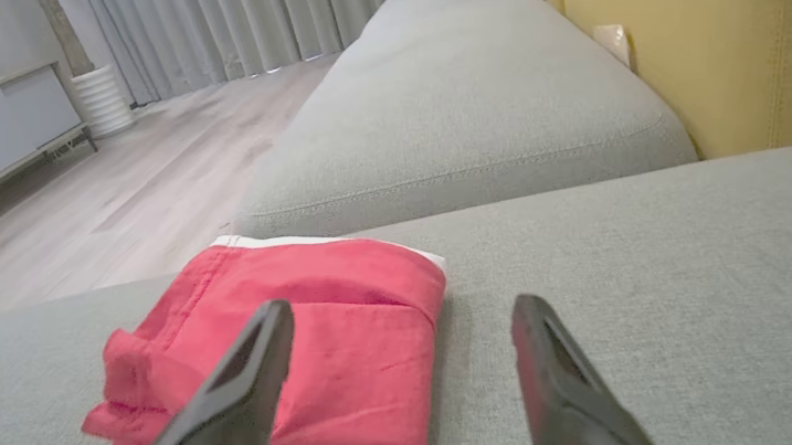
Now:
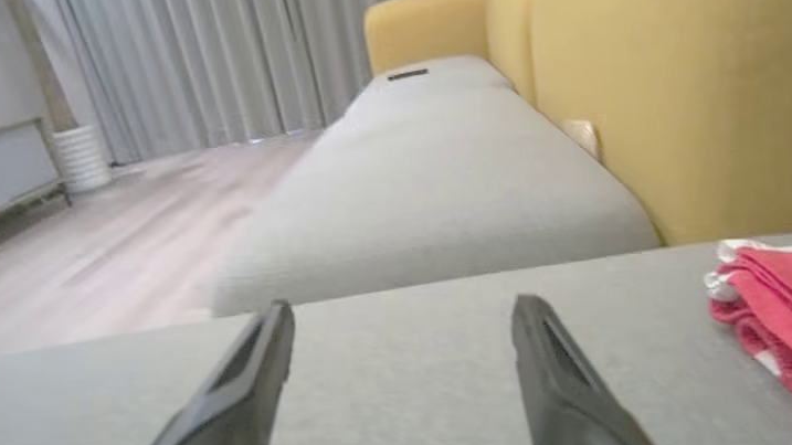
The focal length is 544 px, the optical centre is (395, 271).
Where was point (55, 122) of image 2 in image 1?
[72, 65]
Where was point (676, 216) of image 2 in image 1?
[715, 126]
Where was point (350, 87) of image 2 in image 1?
[367, 7]
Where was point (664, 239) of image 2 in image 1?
[701, 151]
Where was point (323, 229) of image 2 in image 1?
[339, 160]
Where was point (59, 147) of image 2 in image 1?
[78, 91]
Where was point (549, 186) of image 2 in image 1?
[576, 100]
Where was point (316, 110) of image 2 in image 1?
[333, 34]
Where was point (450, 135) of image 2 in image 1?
[470, 50]
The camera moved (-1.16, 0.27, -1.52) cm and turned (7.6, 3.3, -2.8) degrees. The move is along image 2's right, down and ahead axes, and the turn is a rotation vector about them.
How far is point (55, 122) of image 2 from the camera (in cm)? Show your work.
In image 1: (72, 65)
Lens distortion: small
With the camera's turn undone = (72, 65) rotated by (-7.6, -3.3, 2.8) degrees = (52, 122)
Disparity in x = 52 - 55 = -3 px, too small to triangulate
Depth by eye ~ 325.7 cm
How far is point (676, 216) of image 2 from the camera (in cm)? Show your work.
In image 1: (715, 126)
Lens distortion: small
With the camera's turn undone = (715, 126) rotated by (-7.6, -3.3, 2.8) degrees = (672, 218)
Disparity in x = 672 - 676 = -4 px, too small to triangulate
Depth by eye ~ 62.1 cm
